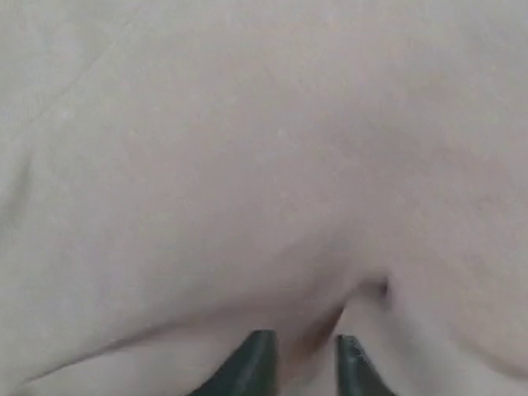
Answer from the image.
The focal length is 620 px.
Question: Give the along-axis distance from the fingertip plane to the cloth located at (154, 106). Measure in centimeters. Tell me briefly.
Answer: Approximately 6.6 centimetres.

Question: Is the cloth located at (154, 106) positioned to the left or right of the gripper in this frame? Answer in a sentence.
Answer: It's left for the cloth located at (154, 106).

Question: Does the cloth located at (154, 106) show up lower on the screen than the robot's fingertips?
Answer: No.

